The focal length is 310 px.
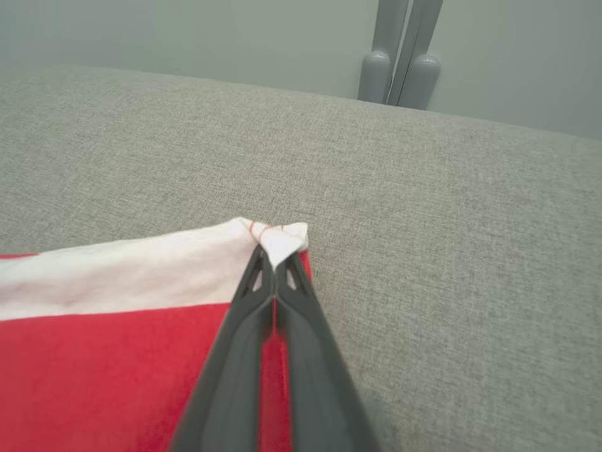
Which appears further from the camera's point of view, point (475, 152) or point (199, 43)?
point (199, 43)

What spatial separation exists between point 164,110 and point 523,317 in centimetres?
24.9

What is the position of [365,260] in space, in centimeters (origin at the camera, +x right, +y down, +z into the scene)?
(3.1, 1.7, 15.6)

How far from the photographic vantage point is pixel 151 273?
0.134 metres

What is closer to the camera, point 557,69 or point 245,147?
point 245,147

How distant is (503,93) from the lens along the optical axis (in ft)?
1.482

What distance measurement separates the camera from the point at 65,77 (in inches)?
9.96

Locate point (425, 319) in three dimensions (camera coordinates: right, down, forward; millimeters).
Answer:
(54, 41, 142)

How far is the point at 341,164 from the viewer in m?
0.192

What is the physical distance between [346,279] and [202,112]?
16.0 centimetres

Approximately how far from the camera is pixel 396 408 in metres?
0.123

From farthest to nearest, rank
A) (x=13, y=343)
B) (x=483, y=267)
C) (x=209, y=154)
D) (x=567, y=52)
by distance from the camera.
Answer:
(x=567, y=52) > (x=209, y=154) > (x=483, y=267) > (x=13, y=343)

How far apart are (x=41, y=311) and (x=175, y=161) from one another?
0.111 m

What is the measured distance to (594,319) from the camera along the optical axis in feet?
0.476

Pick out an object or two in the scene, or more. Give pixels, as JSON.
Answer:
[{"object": "red cloth", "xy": [49, 376]}]

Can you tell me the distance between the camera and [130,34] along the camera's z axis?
506mm

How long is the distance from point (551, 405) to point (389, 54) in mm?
448

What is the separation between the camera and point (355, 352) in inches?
5.24
